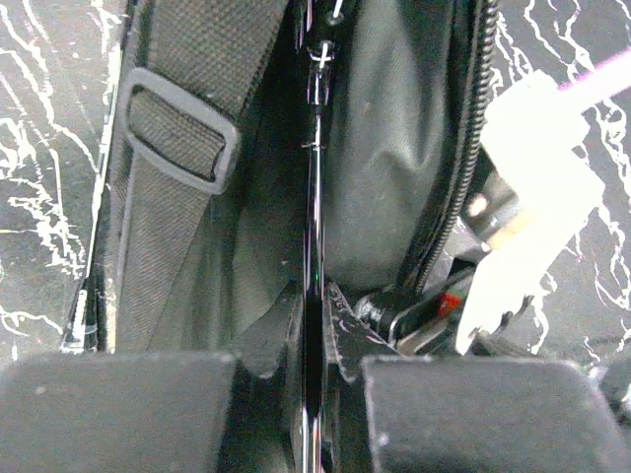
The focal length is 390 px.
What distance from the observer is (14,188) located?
27.5 cm

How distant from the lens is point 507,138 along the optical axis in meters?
0.110

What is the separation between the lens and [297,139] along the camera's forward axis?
0.135m

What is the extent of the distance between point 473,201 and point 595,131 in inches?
11.69

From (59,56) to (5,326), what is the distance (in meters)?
0.201

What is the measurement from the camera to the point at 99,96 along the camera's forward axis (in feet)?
0.917

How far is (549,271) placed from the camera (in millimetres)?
333

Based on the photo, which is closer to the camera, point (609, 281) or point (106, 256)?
point (106, 256)

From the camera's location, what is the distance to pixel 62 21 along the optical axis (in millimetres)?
274

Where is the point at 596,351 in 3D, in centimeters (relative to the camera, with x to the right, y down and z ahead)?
(25.4, 10.1, 34.4)

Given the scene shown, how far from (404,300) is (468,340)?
0.026m

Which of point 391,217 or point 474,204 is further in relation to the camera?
point 391,217

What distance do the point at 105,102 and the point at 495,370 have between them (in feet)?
1.053

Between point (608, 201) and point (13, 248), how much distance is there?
486 millimetres

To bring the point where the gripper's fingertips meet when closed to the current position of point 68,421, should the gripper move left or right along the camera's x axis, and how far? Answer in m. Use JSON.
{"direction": "left", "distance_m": 0.018}

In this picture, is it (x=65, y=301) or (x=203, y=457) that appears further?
(x=65, y=301)

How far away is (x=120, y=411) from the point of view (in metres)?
0.031

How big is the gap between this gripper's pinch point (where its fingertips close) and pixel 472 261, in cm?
7.1

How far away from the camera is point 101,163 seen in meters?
0.282

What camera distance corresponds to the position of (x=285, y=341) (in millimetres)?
88

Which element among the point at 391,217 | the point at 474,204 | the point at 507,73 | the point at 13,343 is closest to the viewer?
the point at 474,204

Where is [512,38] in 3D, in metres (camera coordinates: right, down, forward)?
(0.164, -0.169, 0.319)

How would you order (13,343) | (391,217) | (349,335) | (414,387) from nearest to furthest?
1. (414,387)
2. (349,335)
3. (391,217)
4. (13,343)

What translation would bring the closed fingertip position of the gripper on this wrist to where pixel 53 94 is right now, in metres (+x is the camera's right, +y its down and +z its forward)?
(-0.189, -0.125, 0.126)

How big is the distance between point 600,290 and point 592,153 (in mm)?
122

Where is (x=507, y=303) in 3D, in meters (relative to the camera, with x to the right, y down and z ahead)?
(0.071, 0.024, 0.143)

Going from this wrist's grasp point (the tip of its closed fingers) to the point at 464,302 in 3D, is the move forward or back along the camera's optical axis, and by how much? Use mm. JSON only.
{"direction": "back", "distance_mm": 21}
